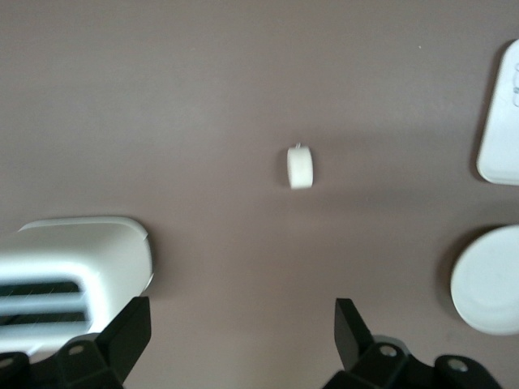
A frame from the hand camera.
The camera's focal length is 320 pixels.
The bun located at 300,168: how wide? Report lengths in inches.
1.5in

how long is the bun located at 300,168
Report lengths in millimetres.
73mm

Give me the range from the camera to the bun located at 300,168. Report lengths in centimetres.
47.9cm

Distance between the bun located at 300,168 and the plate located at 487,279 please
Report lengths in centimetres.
40.1cm

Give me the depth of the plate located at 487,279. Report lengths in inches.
21.9in

